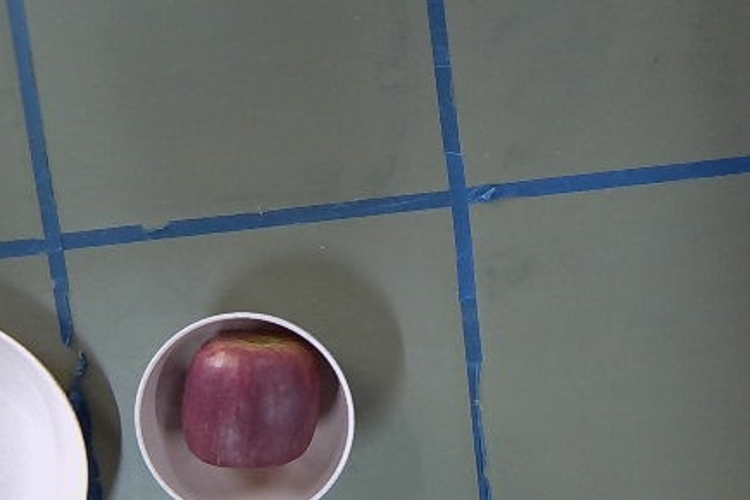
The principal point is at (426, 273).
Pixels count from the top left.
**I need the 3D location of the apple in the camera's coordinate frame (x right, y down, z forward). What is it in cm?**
(-9.3, 5.8, 43.2)

